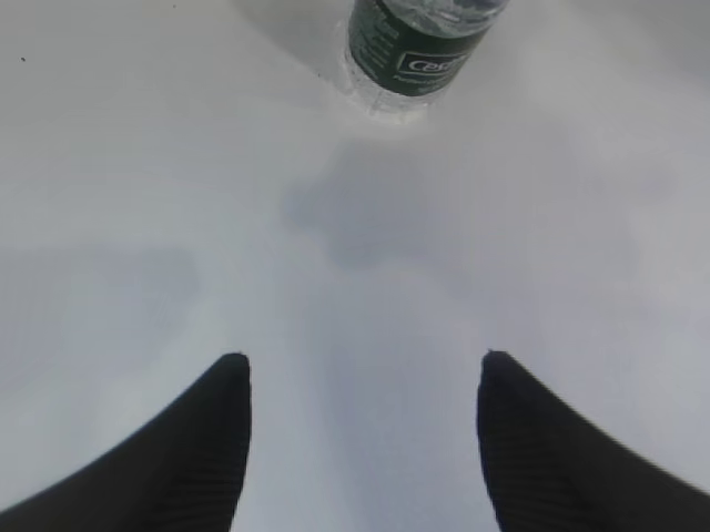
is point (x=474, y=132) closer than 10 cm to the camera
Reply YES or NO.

NO

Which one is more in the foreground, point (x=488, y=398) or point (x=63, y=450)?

point (x=488, y=398)

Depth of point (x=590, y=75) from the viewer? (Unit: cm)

27.9 cm

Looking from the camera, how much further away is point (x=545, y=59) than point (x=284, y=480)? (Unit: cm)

4.2 cm

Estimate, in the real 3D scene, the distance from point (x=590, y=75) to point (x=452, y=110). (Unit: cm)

7.7 cm

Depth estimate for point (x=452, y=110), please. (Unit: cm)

26.4 cm

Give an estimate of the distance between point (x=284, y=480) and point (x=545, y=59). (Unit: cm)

23.4 cm

